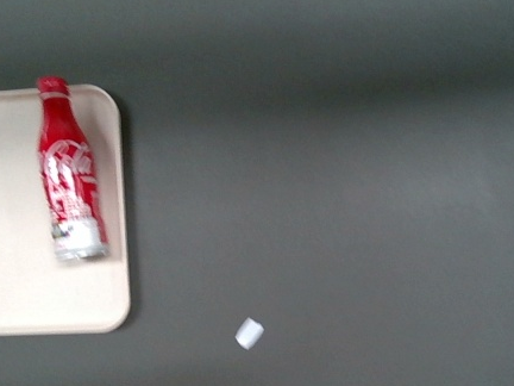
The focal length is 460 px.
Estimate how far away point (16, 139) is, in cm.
51.3
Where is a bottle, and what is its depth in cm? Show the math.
Position in the image: (66, 156)
Opposite edges: (52, 76), (82, 257)
Size in the image = √((82 − 52)² + (257 − 76)²) = 183 px
Real size ≈ 18.9 cm
Distance from the camera = focal length × real size ÷ size in the image = 460 × 18.9 ÷ 183 = 47.5 cm
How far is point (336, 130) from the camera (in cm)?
49.1
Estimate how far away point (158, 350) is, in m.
0.508
